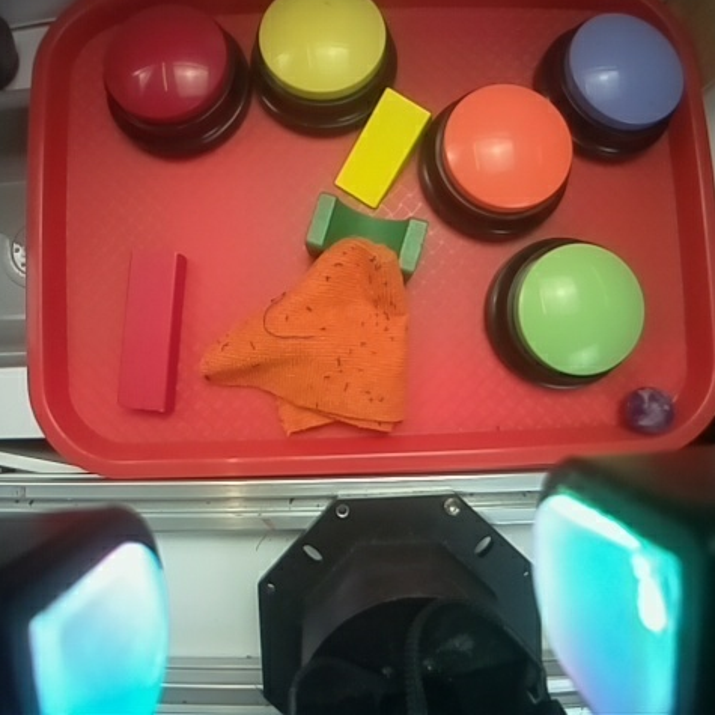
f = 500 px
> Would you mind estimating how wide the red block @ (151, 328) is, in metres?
That'd be about 0.031 m.
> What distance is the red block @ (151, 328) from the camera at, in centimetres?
I'd estimate 27.6 cm.
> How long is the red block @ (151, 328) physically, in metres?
Approximately 0.090 m.
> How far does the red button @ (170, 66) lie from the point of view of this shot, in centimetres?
26.0 cm, roughly.
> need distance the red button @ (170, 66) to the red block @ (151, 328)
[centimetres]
14.3 cm
